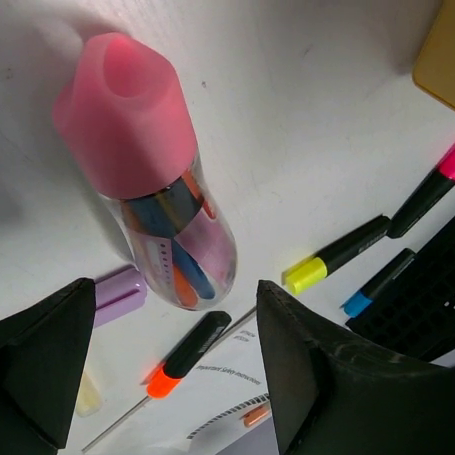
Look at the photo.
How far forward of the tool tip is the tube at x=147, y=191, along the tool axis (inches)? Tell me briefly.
0.5 inches from the fingertips.
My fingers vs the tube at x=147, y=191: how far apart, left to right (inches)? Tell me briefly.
From here, 0.3 inches left.
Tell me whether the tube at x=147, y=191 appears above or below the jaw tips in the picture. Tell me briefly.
In the picture, the tube at x=147, y=191 is above the jaw tips.
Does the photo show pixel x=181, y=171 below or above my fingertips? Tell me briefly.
Pixel x=181, y=171 appears above the fingertips in the photo.
